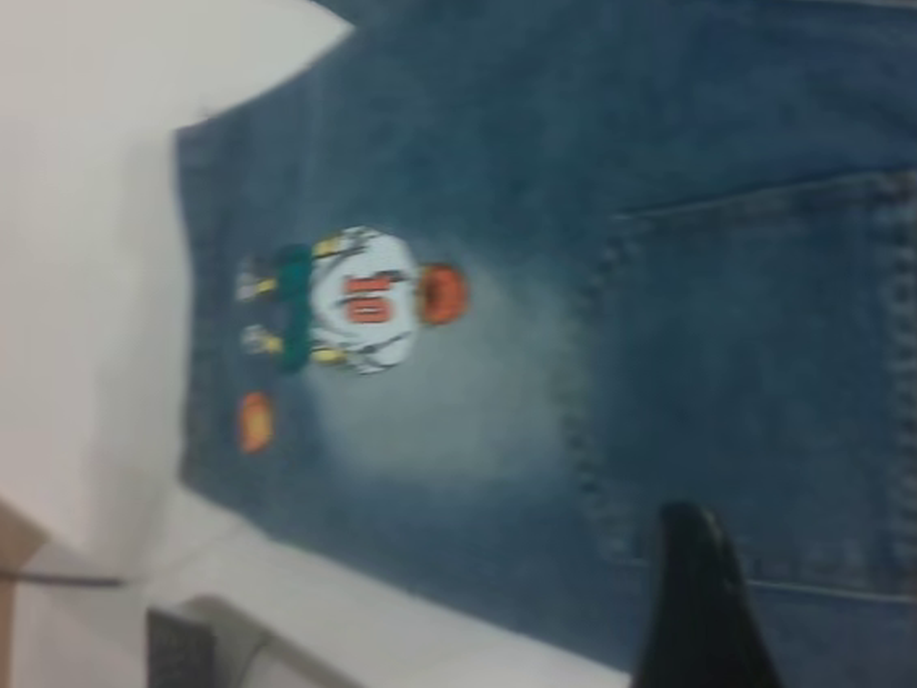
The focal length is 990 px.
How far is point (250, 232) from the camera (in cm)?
48.6
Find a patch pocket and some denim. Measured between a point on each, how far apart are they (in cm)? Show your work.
Patch pocket: pixel (752, 388), depth ≈ 30.4 cm
Denim: pixel (719, 180), depth ≈ 31.1 cm
Gap in the image plane ≈ 6.5 cm
Depth gap = 31.1 - 30.4 = 0.7 cm
Total distance = sqrt(gap in the image plane^2 + depth gap^2) = sqrt(6.5^2 + 0.7^2) = 6.5 cm
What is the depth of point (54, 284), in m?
0.652
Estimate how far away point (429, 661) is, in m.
0.410
